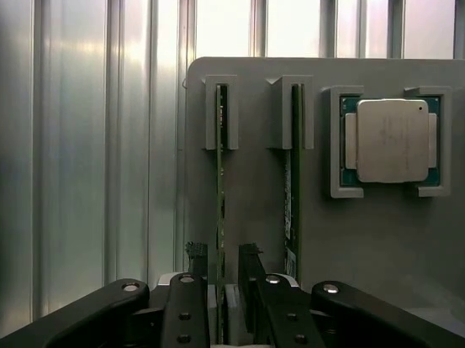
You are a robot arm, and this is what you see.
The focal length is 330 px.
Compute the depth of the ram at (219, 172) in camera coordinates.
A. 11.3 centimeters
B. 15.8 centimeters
B. 15.8 centimeters

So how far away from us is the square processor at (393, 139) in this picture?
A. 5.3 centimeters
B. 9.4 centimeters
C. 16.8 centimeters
C. 16.8 centimeters

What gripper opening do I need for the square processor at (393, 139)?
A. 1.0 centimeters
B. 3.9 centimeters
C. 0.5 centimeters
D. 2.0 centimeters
B. 3.9 centimeters

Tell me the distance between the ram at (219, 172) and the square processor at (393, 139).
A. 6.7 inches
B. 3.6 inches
B. 3.6 inches

